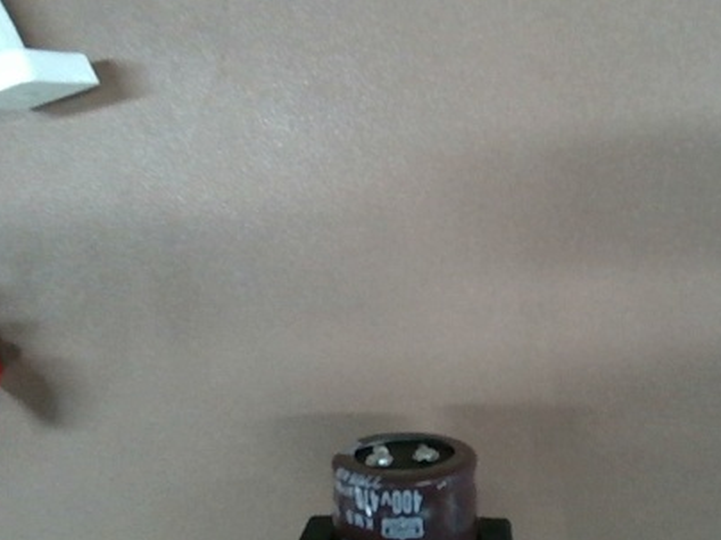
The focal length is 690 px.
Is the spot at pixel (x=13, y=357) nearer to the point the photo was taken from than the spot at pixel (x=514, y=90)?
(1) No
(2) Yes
(1) No
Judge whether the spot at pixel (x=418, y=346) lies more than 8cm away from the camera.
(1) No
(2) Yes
(2) Yes
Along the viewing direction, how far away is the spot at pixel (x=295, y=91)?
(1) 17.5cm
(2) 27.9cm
(1) 17.5cm
